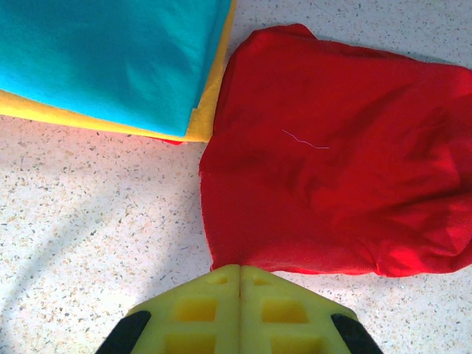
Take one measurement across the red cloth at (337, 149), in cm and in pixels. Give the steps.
True size ≈ 23.3 cm
Opposite edges: (333, 272), (341, 43)
Size in the image = sqrt((341 - 333)^2 + (272 - 43)^2) = 229 px
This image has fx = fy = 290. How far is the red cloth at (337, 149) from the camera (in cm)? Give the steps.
Distance from the camera = focal length * true size / size in the image = 290 * 23.3 / 229 = 29.5 cm
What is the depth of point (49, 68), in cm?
17.9
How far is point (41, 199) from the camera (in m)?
0.260
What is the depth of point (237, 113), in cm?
27.2
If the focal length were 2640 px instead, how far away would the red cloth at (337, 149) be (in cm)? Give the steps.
Distance from the camera = focal length * true size / size in the image = 2640 * 23.3 / 229 = 268.6 cm
